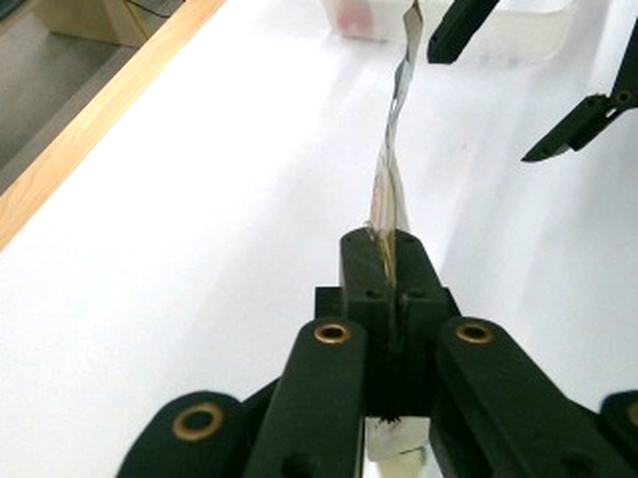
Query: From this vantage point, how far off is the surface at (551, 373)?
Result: 0.238 m.
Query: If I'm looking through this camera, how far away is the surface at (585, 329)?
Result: 0.246 m.
